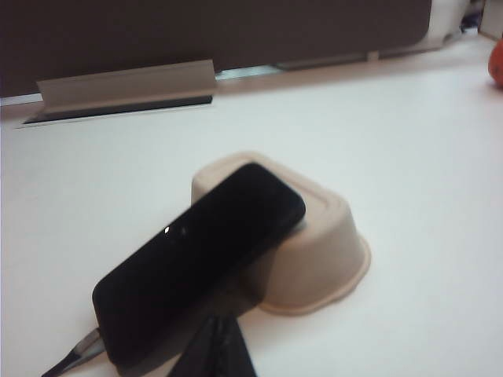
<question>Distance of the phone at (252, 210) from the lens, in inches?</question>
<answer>It's 10.4 in away.</answer>
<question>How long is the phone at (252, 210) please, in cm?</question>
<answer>That's around 16.7 cm.</answer>
